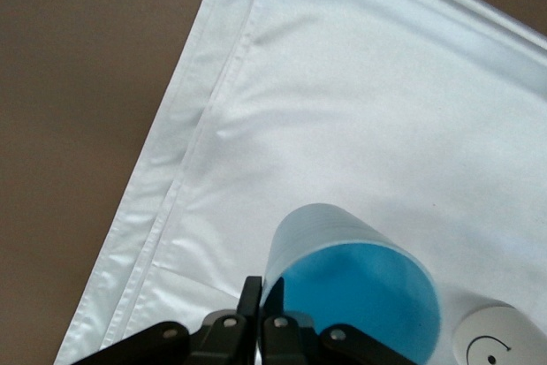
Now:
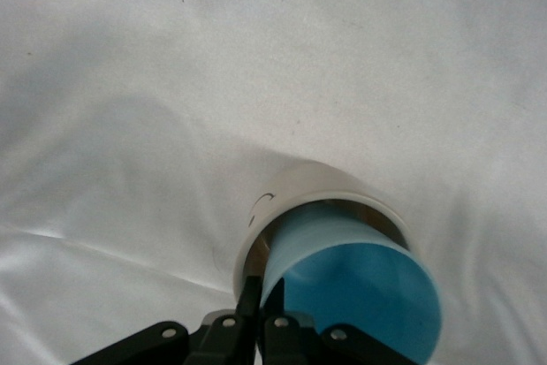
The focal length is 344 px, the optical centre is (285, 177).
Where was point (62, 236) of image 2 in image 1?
hidden
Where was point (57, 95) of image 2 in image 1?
hidden
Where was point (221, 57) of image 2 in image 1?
[452, 238]
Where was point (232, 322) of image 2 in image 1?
on the gripper
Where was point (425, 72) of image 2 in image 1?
out of view
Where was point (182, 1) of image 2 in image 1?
[434, 206]
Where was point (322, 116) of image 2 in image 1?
[510, 275]
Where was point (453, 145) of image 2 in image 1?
out of view
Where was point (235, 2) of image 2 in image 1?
[467, 208]
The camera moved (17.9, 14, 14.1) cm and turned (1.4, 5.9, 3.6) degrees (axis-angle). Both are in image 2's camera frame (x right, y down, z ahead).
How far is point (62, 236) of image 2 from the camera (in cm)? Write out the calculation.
In image 1: hidden, so can't triangulate
Depth ≈ 24.5 cm
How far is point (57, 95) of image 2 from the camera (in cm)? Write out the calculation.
In image 1: hidden, so can't triangulate
Depth ≈ 22.2 cm
